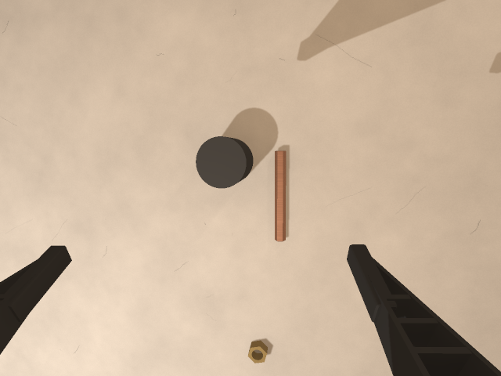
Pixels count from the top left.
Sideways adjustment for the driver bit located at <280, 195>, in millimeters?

40 millimeters to the right

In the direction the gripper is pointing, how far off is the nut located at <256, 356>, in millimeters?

68 millimeters

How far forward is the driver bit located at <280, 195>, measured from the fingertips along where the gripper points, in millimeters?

117 millimeters

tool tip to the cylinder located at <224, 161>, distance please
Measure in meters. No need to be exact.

0.11 meters

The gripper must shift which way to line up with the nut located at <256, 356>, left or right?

right

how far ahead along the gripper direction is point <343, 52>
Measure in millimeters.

159 millimeters

